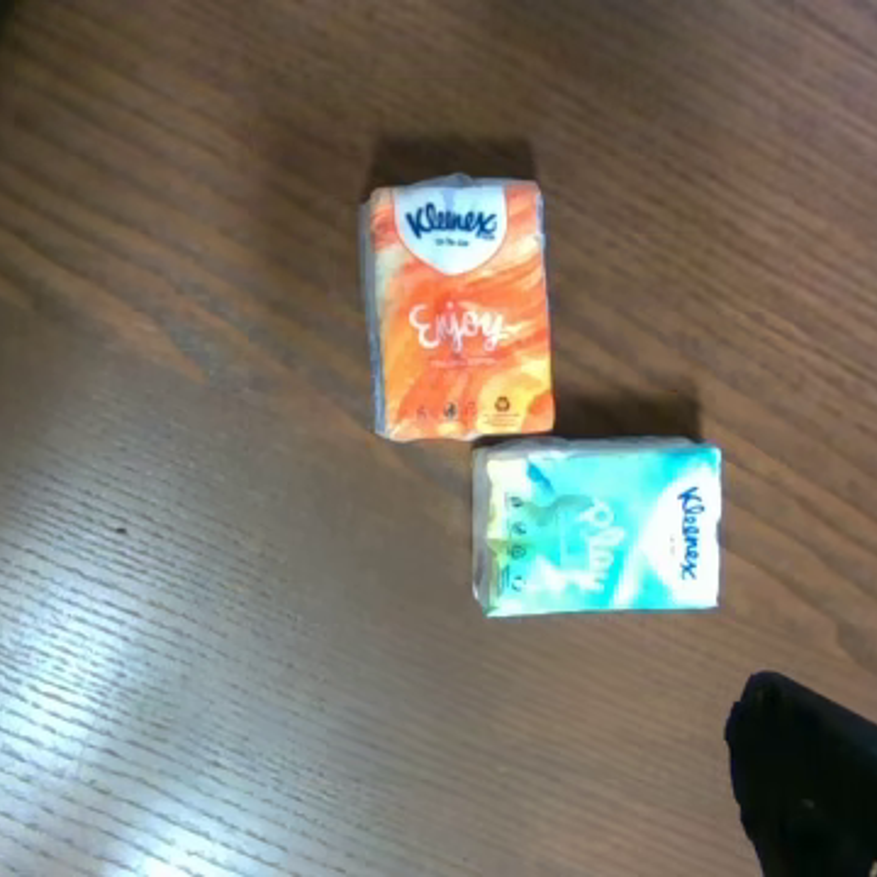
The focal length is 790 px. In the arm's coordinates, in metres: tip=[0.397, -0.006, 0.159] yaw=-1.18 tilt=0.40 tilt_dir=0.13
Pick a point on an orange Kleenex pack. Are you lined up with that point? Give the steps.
Orange Kleenex pack: at (454, 227)
Where the gripper would land: (275, 509)
Offset right in the image ~ 0.051 m
Offset up in the image ~ 0.086 m
Image right, in the arm's axes = (cos(yaw), sin(yaw)) = (cos(-1.18), sin(-1.18)) = (0.381, -0.925)
Image up, in the arm's axes = (-sin(yaw), cos(yaw)) = (0.925, 0.381)
Move = offset right * image right + offset up * image up = 0.051 * (0.381, -0.925) + 0.086 * (0.925, 0.381) = (0.099, -0.014) m
Target = tip + move = (0.397, -0.006) + (0.099, -0.014) = (0.496, -0.020) m
Distance to move = sqrt(0.099**2 + (-0.014)**2) = 0.100 m
Lined up (within 0.02 m)? 0.100 >= 0.02, so no
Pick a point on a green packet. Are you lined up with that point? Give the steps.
Green packet: at (595, 510)
Where the gripper would land: (275, 509)
Offset right in the image ~ 0.095 m
Offset up in the image ~ 0.004 m
Image right, in the arm's axes = (cos(yaw), sin(yaw)) = (cos(-1.18), sin(-1.18)) = (0.381, -0.925)
Image up, in the arm's axes = (-sin(yaw), cos(yaw)) = (0.925, 0.381)
Move = offset right * image right + offset up * image up = 0.095 * (0.381, -0.925) + 0.004 * (0.925, 0.381) = (0.040, -0.086) m
Target = tip + move = (0.397, -0.006) + (0.040, -0.086) = (0.437, -0.092) m
Distance to move = sqrt(0.040**2 + (-0.086)**2) = 0.095 m
Lined up (within 0.02 m)? 0.095 >= 0.02, so no
